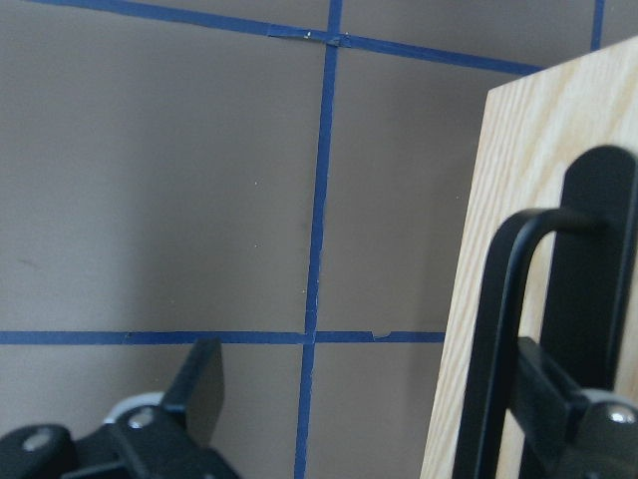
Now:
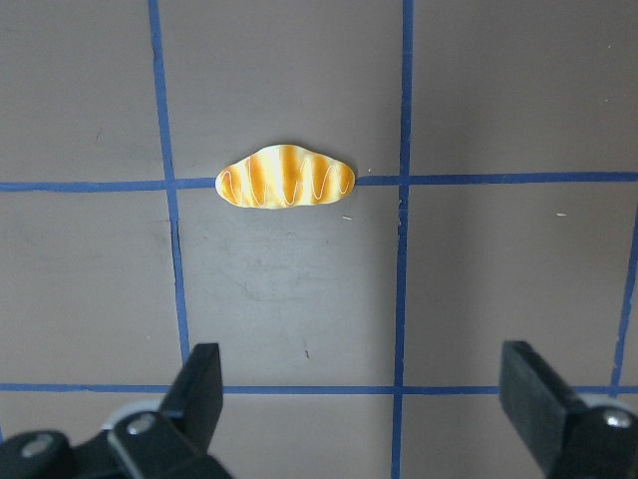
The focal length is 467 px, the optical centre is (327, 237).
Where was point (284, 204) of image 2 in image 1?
out of view
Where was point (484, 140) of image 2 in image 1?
[96, 286]
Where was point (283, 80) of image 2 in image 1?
out of view
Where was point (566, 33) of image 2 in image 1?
[201, 162]
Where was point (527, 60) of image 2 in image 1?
[152, 189]
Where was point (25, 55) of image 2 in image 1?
out of view
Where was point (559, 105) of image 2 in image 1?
[196, 247]
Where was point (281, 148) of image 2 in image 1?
out of view
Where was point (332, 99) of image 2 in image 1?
out of view
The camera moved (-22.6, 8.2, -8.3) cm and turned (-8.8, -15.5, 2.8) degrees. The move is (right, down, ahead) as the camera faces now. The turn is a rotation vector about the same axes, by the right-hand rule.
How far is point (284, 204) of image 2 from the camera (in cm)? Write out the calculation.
Same point in image 1: out of view, so can't triangulate
Depth ~ 45.4 cm
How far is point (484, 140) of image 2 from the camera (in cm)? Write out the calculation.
Same point in image 1: (96, 286)
Lens distortion: small
Without the rotation = (96, 286) rotated by (8.8, 15.5, -2.8) degrees = (239, 220)
Parallax in x = 239 - 484 = -245 px
Pixels from centre = 239 - 327 = -88 px
Depth = (focal length * move right - pixels from centre * move ahead) / parallax = (467 * (-22.6) - (-88) * (-8.3)) / (-245) = (-10554.2 - 730.4) / (-245) = -11284.6 / (-245) = 46.1 cm
